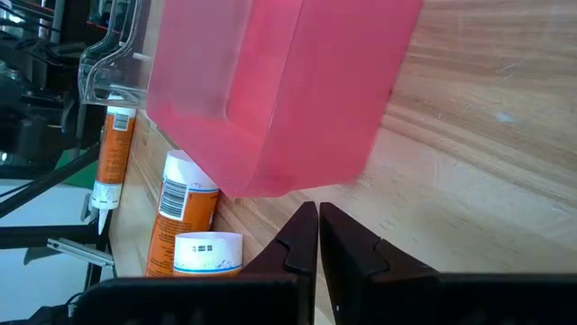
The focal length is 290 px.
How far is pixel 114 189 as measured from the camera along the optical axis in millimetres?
602

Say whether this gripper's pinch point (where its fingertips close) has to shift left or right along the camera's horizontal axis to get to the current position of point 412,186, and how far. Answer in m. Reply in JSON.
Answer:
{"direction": "right", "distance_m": 0.041}

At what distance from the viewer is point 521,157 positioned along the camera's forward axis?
0.318 feet

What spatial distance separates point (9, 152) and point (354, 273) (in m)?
0.61

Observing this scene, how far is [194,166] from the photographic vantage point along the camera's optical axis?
0.25 metres

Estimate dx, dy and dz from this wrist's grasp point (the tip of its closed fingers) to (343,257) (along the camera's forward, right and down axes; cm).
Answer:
(-3.7, 0.2, 0.5)

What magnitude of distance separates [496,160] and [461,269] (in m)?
0.04

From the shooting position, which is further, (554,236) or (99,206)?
(99,206)

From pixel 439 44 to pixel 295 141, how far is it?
75mm

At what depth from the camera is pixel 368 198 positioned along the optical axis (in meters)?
0.14

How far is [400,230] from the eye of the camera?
0.13 meters

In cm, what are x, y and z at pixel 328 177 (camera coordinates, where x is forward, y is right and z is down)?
(14.1, 1.7, 0.7)

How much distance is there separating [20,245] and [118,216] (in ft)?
0.64

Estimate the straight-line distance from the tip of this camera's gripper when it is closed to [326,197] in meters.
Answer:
0.06

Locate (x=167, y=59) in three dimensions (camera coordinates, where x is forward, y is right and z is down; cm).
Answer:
(22.8, -10.0, -8.1)

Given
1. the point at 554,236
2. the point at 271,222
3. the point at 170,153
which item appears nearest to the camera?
the point at 554,236

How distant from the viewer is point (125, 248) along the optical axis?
53.0 cm

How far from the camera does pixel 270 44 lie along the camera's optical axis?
0.745 ft

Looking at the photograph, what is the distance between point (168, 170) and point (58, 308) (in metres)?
0.76

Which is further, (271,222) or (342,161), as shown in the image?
(271,222)

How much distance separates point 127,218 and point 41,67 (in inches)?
12.65

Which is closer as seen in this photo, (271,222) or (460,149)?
(460,149)

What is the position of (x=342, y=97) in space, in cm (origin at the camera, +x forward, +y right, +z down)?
(12.7, 2.2, -2.8)

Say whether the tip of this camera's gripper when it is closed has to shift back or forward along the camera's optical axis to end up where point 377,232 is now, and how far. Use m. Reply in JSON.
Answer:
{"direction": "forward", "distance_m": 0.027}

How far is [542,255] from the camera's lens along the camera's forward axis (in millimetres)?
91

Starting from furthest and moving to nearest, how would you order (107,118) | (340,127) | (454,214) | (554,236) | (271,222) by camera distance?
(107,118) → (271,222) → (340,127) → (454,214) → (554,236)

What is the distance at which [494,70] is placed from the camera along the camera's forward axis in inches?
4.19
